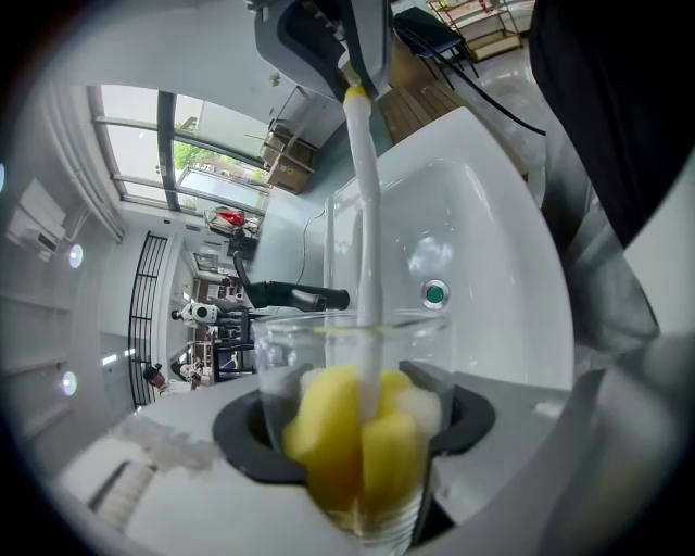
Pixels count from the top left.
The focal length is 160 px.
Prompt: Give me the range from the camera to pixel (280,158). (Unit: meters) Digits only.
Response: 1.62

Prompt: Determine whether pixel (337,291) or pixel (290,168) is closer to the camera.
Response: pixel (337,291)

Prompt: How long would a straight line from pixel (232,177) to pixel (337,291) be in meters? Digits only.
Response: 4.73

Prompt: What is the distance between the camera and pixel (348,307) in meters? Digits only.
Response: 0.31

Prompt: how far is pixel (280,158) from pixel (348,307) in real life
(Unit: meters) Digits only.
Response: 2.23

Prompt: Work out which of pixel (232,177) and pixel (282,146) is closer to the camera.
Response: pixel (282,146)

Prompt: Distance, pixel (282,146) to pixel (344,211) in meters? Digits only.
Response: 2.18

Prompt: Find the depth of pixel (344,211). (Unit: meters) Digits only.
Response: 0.38

